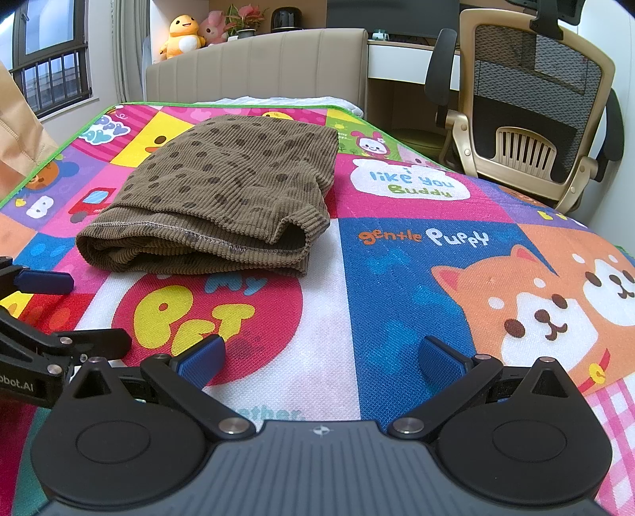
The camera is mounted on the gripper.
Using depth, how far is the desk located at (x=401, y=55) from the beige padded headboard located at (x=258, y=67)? About 24.8 in.
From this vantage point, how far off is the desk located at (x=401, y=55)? The camera is 35.5 in from the desk located at (x=401, y=55).
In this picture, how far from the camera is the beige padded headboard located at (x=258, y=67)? Estimated at 43.0 in.
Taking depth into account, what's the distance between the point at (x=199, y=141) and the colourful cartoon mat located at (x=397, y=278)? ~8.4 in
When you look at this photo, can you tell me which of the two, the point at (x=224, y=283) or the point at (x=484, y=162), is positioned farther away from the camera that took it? The point at (x=484, y=162), it's more distant.
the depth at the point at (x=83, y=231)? Looks like 7.1 in.
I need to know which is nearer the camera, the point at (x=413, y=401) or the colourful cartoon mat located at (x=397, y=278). The closer one is the point at (x=413, y=401).
